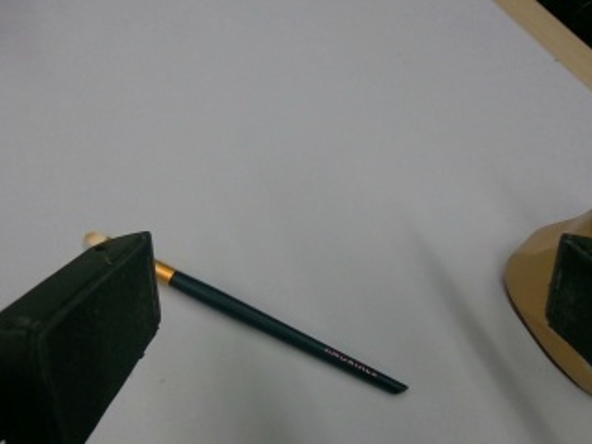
- Estimate how far from the lens the pencil at 278,326 is. (Unit: cm) Leave out the unit.
= 17.0
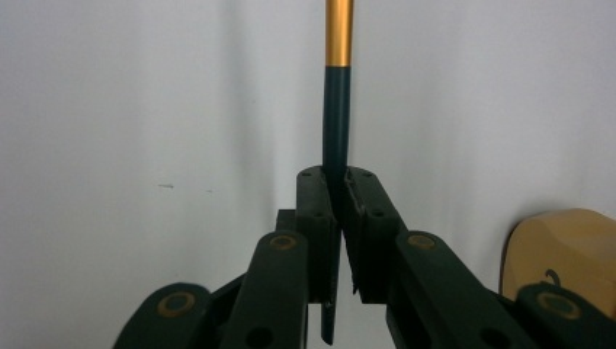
- Estimate how far from the lens the thin dark pen at 336,124 is. (Unit: cm) Leave out the unit.
= 8.2
